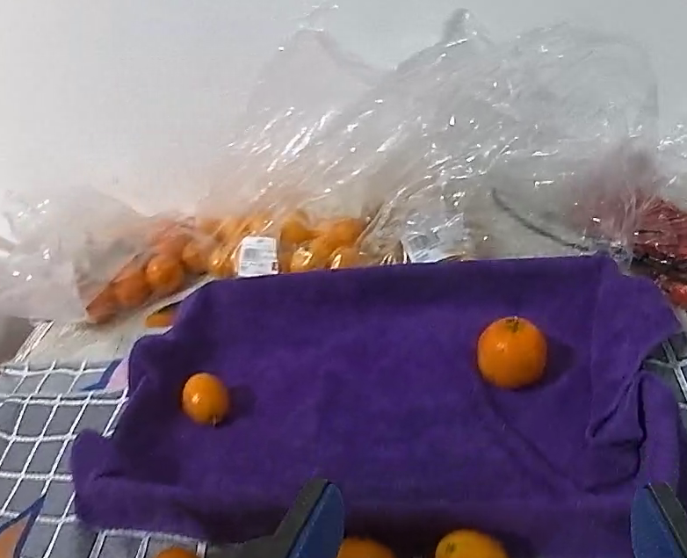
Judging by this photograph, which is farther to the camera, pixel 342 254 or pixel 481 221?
pixel 342 254

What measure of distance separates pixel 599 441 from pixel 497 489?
0.06 meters

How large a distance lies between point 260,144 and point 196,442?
0.845 feet

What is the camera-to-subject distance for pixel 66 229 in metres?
0.44

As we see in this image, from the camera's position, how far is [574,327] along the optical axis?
1.126 ft

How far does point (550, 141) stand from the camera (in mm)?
335

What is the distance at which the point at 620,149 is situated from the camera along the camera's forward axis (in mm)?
314

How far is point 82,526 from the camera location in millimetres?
305

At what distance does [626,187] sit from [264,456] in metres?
0.30

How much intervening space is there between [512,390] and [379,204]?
218mm

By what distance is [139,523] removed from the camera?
292 millimetres

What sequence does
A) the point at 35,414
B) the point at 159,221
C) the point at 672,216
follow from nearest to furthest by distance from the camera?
1. the point at 672,216
2. the point at 35,414
3. the point at 159,221

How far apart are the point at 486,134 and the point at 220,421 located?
26.7 cm

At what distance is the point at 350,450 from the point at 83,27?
1.726 feet

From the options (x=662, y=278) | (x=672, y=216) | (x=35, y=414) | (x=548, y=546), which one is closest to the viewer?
(x=548, y=546)

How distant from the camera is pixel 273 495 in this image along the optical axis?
0.26 metres

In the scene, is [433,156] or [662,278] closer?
[662,278]

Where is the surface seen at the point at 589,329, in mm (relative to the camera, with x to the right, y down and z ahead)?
(163, 32, 334)

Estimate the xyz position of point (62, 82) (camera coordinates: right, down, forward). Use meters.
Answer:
(-0.342, -0.234, 0.548)

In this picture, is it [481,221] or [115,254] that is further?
[115,254]

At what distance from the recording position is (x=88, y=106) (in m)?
0.56

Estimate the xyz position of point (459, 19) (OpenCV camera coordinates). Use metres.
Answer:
(0.088, -0.233, 0.437)

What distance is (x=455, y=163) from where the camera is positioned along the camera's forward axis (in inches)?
15.31
